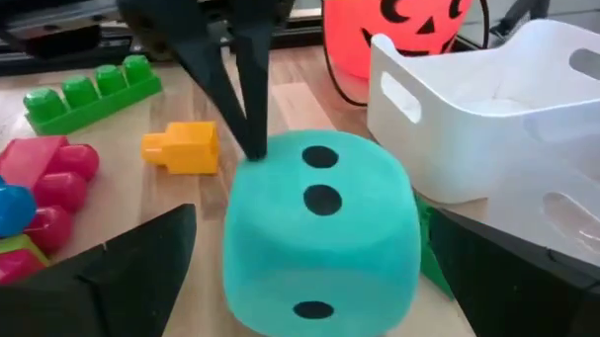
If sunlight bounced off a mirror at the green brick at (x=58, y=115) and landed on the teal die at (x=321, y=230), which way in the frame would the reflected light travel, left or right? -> right
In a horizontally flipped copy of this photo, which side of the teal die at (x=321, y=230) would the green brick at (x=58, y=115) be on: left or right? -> right
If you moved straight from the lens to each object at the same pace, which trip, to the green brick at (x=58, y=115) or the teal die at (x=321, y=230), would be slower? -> the green brick
